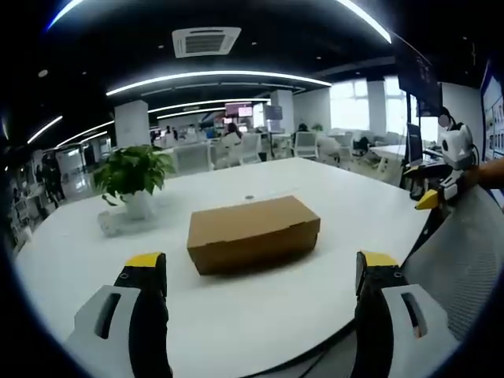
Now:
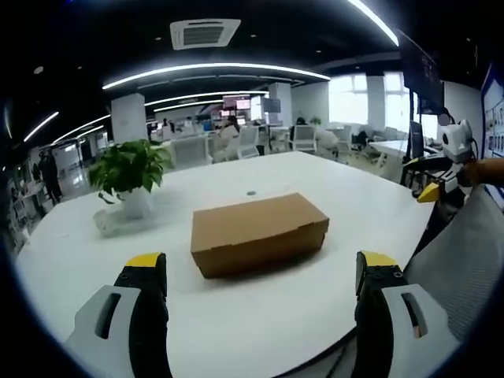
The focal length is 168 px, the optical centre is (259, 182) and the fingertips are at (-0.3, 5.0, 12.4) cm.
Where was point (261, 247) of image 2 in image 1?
[256, 245]
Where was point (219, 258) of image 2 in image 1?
[214, 255]
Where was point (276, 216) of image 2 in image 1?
[269, 216]
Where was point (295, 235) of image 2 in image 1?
[288, 234]
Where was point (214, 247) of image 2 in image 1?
[209, 243]
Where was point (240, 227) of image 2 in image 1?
[235, 225]
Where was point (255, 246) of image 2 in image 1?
[249, 244]
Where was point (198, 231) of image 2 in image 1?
[194, 229]
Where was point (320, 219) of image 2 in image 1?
[311, 218]
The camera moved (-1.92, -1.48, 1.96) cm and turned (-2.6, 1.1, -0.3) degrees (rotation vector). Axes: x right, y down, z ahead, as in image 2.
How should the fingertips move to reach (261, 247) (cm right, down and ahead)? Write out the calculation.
Match in image 1: (256, 245)
Lens distortion: small
With the camera's turn undone = (256, 245) rotated by (2.6, -1.1, 0.3) degrees = (253, 236)
Parallax in y = 236 - 247 = -11 px
Pixels from centre = 236 - 182 = 54 px
Depth = (focal length × move down - pixels from centre × move ahead) / parallax = (168 × (-1.48) - 54 × 1.96) / (-11) = (-248.64 - 105.84) / (-11) = -354.48 / (-11) = 32.2 cm
Right of the camera ≈ 0.5 cm
Down from the camera ≈ 13.3 cm
From the fingertips = (right, down, depth) - fingertips = (0.5, 13.3, 32.2) - (-0.3, 5.0, 12.4) = (0.8, 8.3, 19.8) cm
Would closing now pinch that exact spot? no
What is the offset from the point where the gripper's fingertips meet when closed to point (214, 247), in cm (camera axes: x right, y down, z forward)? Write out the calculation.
Match in image 1: (209, 243)
Lens distortion: small
With the camera's turn undone = (209, 243) rotated by (2.6, -1.1, 0.3) degrees = (206, 235)
Parallax in y = 235 - 247 = -12 px
Pixels from centre = 235 - 182 = 53 px
Depth = (focal length × move down - pixels from centre × move ahead) / parallax = (168 × (-1.48) - 53 × 1.96) / (-12) = (-248.64 - 103.88) / (-12) = -352.52 / (-12) = 29.4 cm
Right of the camera ≈ -8.5 cm
Down from the camera ≈ 12.4 cm
From the fingertips = (right, down, depth) - fingertips = (-8.5, 12.4, 29.4) - (-0.3, 5.0, 12.4) = (-8.2, 7.4, 17.0) cm
Would closing now pinch that exact spot? no
